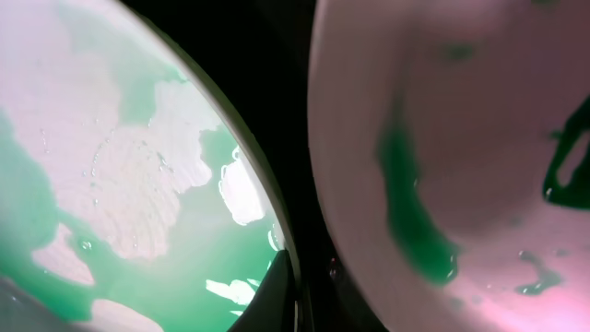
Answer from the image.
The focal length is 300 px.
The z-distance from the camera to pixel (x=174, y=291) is 120 millimetres.
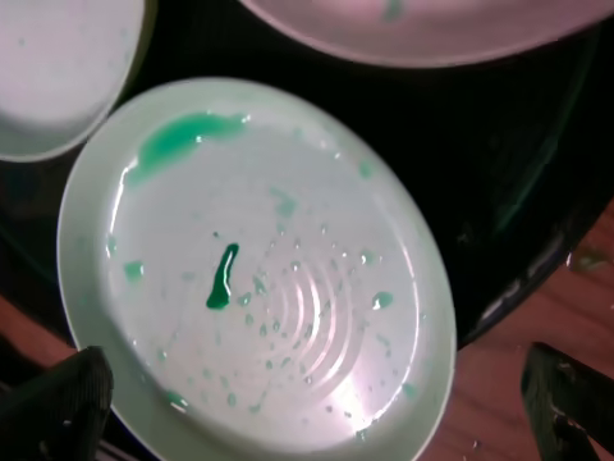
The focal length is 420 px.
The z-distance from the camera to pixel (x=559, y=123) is 133 millimetres.
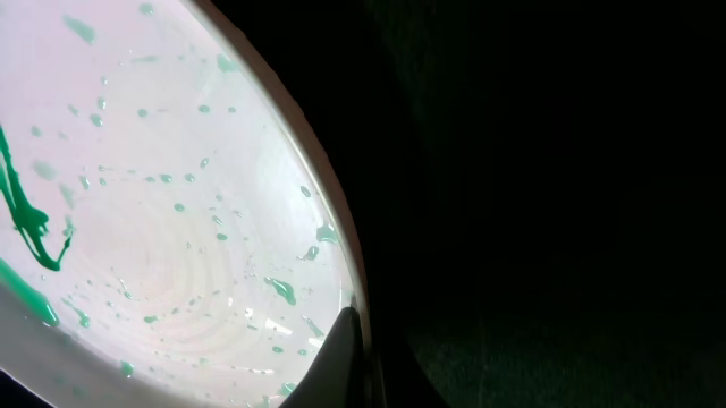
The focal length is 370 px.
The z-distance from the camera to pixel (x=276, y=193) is 96 millimetres.
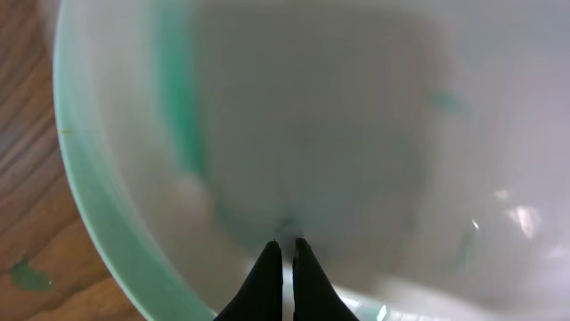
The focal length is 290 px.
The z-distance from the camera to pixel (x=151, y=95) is 106 millimetres.
